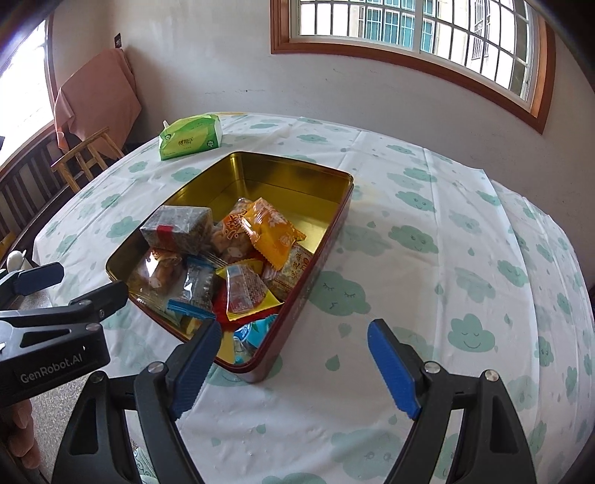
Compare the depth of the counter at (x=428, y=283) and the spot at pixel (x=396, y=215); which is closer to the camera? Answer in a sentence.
It's the counter at (x=428, y=283).
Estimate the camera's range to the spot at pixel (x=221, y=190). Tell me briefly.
Maybe 30.6 centimeters.
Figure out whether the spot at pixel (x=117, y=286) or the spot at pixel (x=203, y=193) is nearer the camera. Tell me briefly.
The spot at pixel (x=117, y=286), it seems.
